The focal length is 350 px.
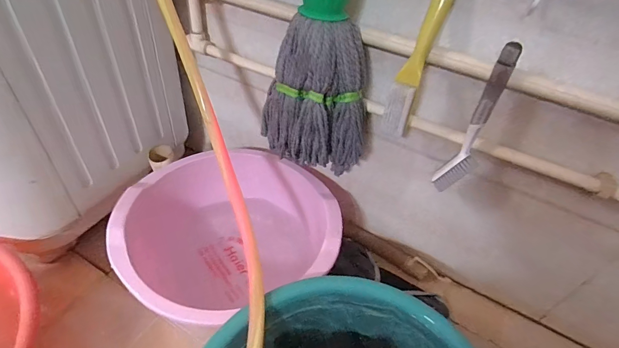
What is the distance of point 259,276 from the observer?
0.51m

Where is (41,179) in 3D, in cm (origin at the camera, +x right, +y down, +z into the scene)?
(-43.5, 0.9, 56.2)

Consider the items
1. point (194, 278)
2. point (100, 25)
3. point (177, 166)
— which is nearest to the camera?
point (100, 25)

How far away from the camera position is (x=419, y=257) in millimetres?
766

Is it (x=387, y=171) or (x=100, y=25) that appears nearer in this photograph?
(x=100, y=25)

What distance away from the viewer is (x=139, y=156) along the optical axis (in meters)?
0.73

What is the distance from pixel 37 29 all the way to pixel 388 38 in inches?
19.33

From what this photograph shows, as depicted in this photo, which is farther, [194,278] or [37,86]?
[194,278]

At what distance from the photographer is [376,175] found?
715 mm

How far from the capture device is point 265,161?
773mm

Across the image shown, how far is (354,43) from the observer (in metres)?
0.50

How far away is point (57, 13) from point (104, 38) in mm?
79

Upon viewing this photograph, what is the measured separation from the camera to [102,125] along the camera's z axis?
0.63 meters

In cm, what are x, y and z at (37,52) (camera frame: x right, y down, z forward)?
(-38.1, -17.0, 48.5)

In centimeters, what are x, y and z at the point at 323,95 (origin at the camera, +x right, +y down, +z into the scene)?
(2.1, -12.0, 52.8)

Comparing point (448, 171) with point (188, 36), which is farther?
point (188, 36)

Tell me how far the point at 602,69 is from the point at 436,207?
34.1cm

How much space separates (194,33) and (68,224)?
0.44 m

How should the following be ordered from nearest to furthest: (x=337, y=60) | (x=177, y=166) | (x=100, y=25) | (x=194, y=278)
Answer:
(x=337, y=60), (x=100, y=25), (x=194, y=278), (x=177, y=166)

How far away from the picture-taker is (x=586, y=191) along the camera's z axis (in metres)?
0.52

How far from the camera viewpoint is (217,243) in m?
0.78

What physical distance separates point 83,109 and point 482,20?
0.63 meters

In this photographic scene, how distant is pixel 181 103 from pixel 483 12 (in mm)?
637
